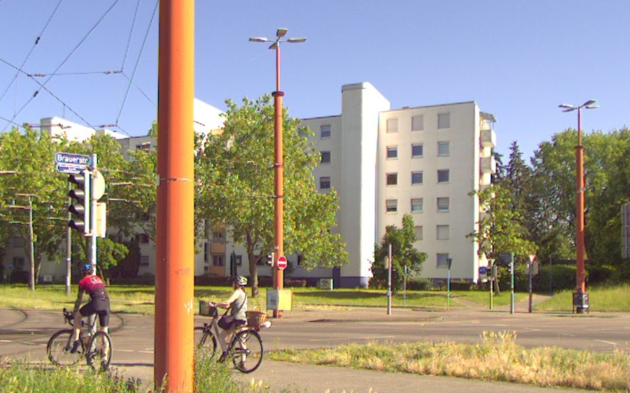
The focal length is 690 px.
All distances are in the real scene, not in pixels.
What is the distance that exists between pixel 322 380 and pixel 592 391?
3676 mm

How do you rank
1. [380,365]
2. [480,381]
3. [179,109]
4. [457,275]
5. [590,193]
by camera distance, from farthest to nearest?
[590,193]
[457,275]
[380,365]
[480,381]
[179,109]

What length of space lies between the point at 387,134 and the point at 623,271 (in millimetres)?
25804

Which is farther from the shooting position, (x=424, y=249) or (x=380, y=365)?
(x=424, y=249)

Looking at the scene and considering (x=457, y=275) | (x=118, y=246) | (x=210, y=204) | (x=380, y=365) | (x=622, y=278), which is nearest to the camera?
(x=380, y=365)

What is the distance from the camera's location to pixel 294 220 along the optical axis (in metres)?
57.9

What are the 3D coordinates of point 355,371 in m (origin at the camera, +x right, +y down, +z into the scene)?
(0.65, 2.77, 11.33)

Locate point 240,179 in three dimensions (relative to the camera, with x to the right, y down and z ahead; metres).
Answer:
(-5.58, -1.19, 51.42)

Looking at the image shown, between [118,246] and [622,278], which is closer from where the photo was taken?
[622,278]

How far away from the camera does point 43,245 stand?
247ft

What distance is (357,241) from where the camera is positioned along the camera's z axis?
71844 millimetres

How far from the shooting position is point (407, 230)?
207 feet

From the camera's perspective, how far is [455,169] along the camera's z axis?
7362 centimetres

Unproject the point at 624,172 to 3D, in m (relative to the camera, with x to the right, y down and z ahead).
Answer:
(33.28, -2.16, 81.96)

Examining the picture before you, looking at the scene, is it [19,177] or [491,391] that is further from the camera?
[19,177]

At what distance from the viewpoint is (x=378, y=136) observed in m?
76.6

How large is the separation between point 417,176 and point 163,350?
244 feet

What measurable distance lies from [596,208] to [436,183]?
20141mm

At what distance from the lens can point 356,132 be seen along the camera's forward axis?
73.0 metres

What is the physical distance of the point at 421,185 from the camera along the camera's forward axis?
245ft

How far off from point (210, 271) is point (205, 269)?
2.73 metres

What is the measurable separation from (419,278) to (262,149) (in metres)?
22.6

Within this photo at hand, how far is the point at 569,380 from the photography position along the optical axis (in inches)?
430
